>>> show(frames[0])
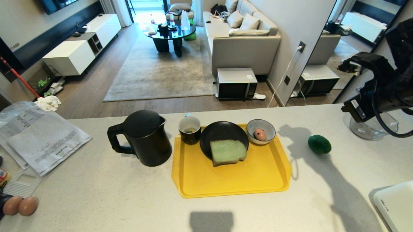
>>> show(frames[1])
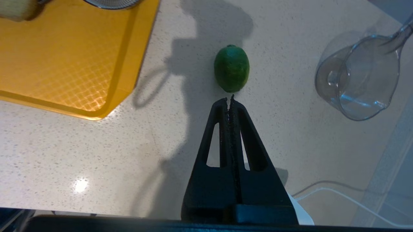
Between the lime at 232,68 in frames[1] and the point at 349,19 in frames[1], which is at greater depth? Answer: The point at 349,19 in frames[1] is more distant.
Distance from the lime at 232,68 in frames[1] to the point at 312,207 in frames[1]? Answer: The distance is about 494 mm.
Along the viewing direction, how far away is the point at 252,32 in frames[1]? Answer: Roughly 412 mm from the viewpoint.
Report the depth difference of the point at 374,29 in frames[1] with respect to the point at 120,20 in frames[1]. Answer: Around 161 mm deeper.
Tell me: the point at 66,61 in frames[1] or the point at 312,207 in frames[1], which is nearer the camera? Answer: I'd say the point at 66,61 in frames[1].
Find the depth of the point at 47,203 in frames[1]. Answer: About 370 mm from the camera.
